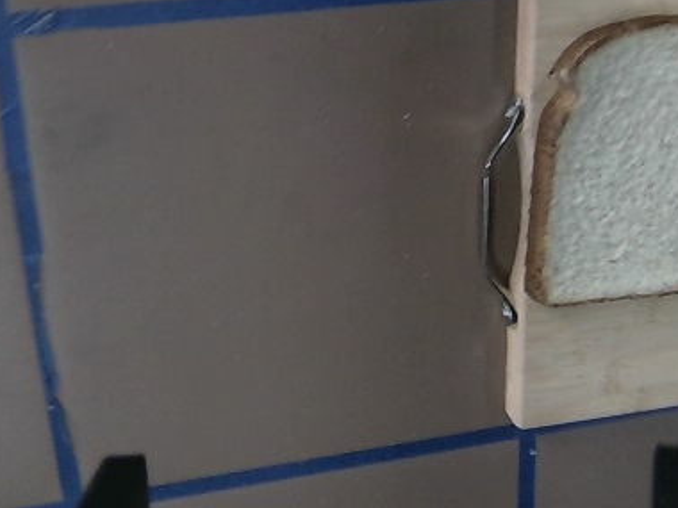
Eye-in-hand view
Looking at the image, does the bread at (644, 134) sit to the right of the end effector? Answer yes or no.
Yes.

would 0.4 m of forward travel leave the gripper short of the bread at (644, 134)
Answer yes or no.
No.

